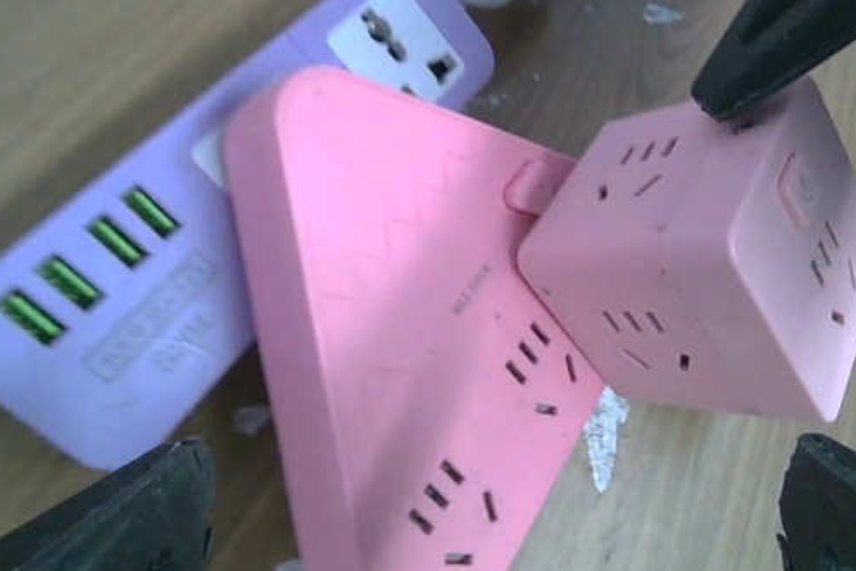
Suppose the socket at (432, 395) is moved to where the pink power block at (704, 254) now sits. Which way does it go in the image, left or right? right
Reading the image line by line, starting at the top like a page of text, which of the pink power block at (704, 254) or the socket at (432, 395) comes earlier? the pink power block
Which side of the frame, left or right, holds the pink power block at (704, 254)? right
